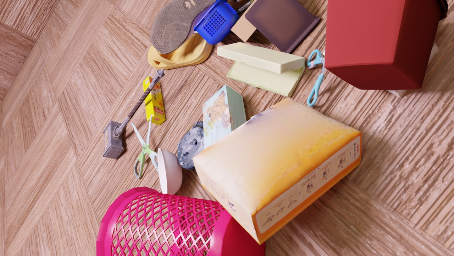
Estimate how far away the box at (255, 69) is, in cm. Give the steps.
Edges: (216, 54), (301, 76)
True size across the view ≈ 17.3 cm
Size in pixels = √((301 − 216)² + (76 − 54)²) = 88 px
Focal length ≈ 330 px
Depth = focal length × true size ÷ size in pixels = 330 × 17.3 ÷ 88 = 64.9 cm
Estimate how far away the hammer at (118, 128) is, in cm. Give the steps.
Edges: (157, 70), (110, 158)
True size across the view ≈ 26.4 cm
Size in pixels = √((157 − 110)² + (158 − 70)²) = 100 px
Depth = focal length × true size ÷ size in pixels = 330 × 26.4 ÷ 100 = 87.1 cm
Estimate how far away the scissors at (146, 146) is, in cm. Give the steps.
Edges: (133, 123), (137, 179)
True size across the view ≈ 13.8 cm
Size in pixels = √((137 − 133)² + (179 − 123)²) = 56 px
Depth = focal length × true size ÷ size in pixels = 330 × 13.8 ÷ 56 = 81.3 cm
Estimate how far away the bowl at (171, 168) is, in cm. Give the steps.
Edges: (168, 151), (171, 194)
True size across the view ≈ 9.4 cm
Size in pixels = √((171 − 168)² + (194 − 151)²) = 43 px
Depth = focal length × true size ÷ size in pixels = 330 × 9.4 ÷ 43 = 72.1 cm
